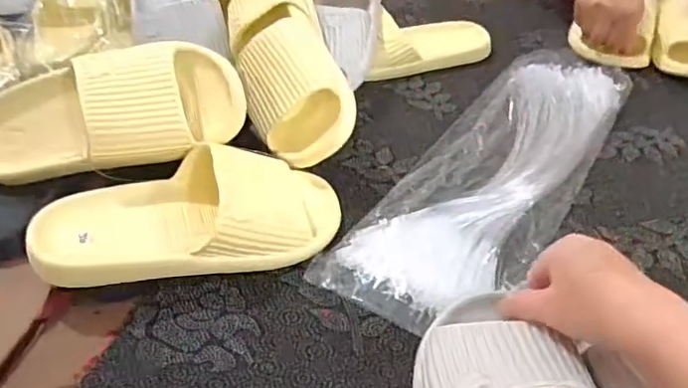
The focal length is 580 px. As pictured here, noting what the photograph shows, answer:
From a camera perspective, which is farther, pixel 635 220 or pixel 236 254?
pixel 635 220

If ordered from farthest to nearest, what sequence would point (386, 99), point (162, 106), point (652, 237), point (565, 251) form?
1. point (386, 99)
2. point (652, 237)
3. point (162, 106)
4. point (565, 251)

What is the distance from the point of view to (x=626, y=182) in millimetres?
599

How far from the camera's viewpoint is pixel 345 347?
0.44m

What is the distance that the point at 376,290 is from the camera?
47.2 cm

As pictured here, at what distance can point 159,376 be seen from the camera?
1.363 ft

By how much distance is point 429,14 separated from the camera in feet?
3.02

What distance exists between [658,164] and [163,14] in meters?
0.56

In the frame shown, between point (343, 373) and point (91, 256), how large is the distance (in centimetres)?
21.3

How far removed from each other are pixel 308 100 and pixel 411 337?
25.0 cm

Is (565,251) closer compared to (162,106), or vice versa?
(565,251)

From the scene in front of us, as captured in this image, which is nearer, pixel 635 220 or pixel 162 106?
pixel 162 106

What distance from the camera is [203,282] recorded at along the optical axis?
0.48 metres

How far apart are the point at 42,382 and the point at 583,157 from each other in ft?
1.76

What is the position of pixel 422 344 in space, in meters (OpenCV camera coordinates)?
(0.056, 0.108, 0.421)

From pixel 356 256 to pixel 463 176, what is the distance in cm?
15.3

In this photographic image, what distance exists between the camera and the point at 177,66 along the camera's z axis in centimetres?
51.0

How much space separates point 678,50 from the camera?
77.4 centimetres

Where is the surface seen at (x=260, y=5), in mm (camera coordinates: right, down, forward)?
(-88, -200, 621)

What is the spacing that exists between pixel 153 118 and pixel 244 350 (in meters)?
0.20

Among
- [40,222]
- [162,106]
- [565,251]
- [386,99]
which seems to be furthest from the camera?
[386,99]

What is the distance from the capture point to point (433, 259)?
1.601ft

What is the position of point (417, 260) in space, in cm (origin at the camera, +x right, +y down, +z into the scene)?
(6.1, 5.5, 48.6)
